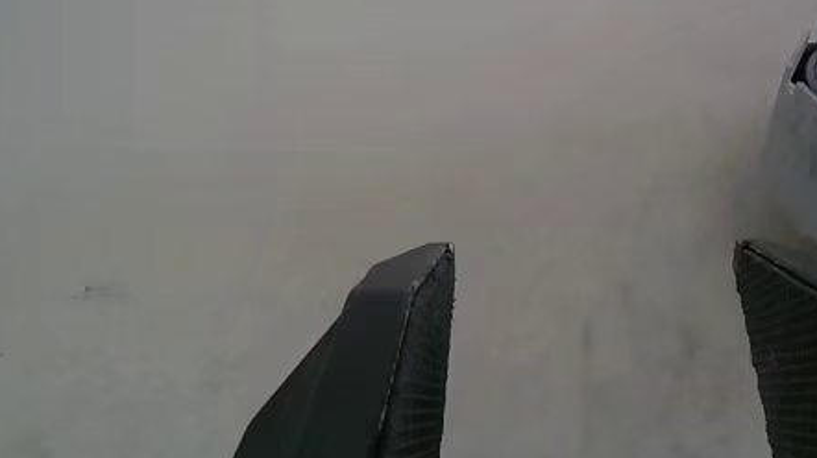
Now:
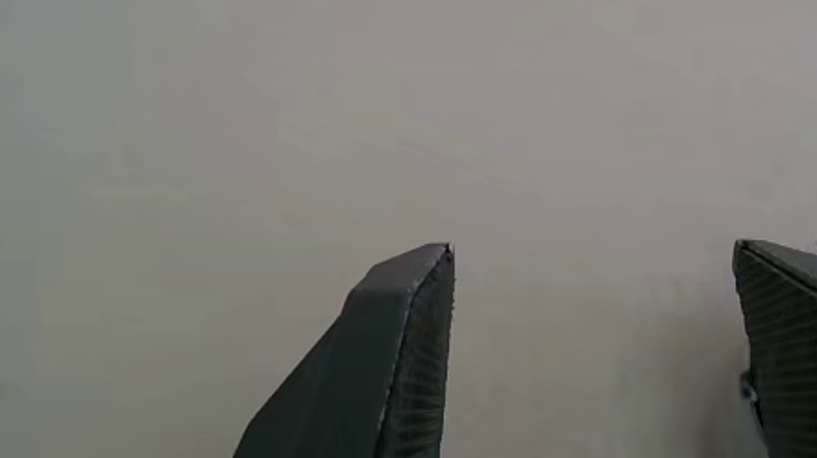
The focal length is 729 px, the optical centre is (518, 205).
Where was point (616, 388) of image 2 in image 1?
[686, 368]
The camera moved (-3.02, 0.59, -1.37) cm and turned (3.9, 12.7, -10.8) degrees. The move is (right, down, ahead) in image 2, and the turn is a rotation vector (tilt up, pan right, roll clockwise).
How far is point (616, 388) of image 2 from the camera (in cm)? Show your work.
Same point in image 1: (686, 368)
Lens distortion: small
Corrected for the turn = (686, 368) rotated by (-3.9, -12.7, 10.8) degrees = (486, 430)
Disparity in x = 486 - 616 = -130 px
Pixels from centre = 486 - 518 = -32 px
Depth = (focal length × move right - pixels from centre × move ahead) / disparity = (729 × (-3.02) - (-32) × (-1.37)) / (-130) = (-2201.58 - 43.84) / (-130) = -2245.42 / (-130) = 17.3 cm
